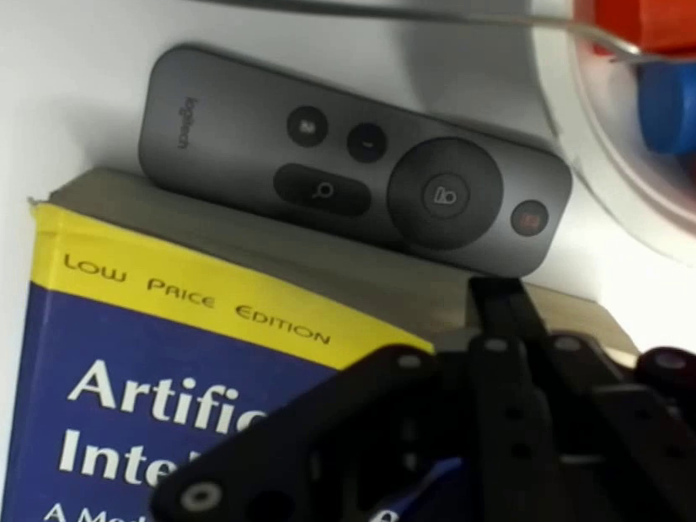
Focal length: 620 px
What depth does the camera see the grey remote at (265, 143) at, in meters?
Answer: Somewhere near 0.199 m.
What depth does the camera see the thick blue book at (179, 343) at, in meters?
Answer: Somewhere near 0.181 m.
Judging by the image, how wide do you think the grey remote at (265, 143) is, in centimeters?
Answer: 4.6 cm
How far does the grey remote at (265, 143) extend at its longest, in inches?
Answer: It's 5.5 in long.
